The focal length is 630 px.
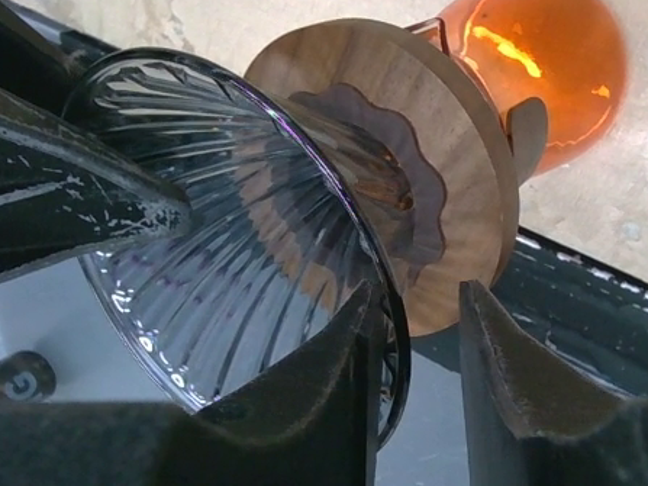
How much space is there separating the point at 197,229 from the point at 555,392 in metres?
0.139

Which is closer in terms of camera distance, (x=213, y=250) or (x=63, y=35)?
(x=213, y=250)

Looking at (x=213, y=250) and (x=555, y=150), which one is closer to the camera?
(x=213, y=250)

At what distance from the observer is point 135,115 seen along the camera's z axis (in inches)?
6.80

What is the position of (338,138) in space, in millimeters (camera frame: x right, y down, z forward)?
(4, -28, 170)

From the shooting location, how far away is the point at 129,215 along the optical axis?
170 millimetres

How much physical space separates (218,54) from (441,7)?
166mm

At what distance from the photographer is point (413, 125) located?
165 mm

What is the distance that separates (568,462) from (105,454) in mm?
30

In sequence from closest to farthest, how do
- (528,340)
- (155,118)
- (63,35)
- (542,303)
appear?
1. (528,340)
2. (155,118)
3. (542,303)
4. (63,35)

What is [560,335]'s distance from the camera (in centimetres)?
33.2

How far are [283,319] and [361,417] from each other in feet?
0.301

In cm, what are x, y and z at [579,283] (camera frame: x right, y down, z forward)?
(13.2, 2.1, 31.2)

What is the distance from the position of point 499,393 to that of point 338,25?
0.391 feet

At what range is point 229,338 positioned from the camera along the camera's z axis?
198mm

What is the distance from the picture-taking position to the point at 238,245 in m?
0.204

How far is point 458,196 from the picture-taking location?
166mm

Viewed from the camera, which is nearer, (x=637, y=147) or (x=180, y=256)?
(x=180, y=256)

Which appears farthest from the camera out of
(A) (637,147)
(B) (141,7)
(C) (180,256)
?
(B) (141,7)

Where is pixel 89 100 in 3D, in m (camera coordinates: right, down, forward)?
(-0.059, -0.037, 0.172)

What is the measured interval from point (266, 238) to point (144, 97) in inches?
2.37

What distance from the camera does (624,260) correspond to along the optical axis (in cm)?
29.2

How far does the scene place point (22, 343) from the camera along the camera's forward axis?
833 mm
